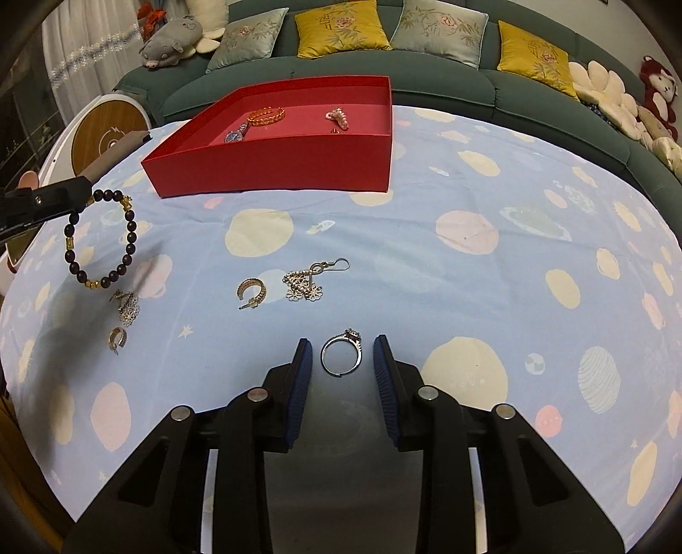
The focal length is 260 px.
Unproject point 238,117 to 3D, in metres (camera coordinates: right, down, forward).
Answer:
(-0.164, -0.255, 0.342)

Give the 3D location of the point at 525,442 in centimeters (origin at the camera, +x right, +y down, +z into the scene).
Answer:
(5.4, 4.9, 5.1)

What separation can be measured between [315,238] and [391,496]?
0.508 ft

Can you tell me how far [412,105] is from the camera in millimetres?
700

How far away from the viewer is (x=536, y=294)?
13.4cm

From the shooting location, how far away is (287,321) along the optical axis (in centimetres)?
13.7

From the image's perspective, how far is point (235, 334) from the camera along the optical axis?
0.13 m

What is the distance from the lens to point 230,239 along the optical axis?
0.582 feet

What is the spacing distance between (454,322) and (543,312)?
65 mm

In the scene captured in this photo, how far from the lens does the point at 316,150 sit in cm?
17.2

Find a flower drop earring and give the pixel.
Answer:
[305,284]

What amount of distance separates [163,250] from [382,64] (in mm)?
896

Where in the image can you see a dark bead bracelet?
[102,239]

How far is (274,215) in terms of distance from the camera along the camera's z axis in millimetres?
189

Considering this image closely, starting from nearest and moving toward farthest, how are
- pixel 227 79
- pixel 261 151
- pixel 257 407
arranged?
1. pixel 257 407
2. pixel 261 151
3. pixel 227 79

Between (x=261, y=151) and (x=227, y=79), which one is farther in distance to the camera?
(x=227, y=79)

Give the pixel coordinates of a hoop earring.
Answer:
(252, 292)

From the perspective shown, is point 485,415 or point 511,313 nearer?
point 485,415

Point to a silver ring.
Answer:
[341, 352]

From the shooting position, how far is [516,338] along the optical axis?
12.0 centimetres

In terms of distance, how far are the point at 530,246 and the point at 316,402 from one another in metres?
0.18
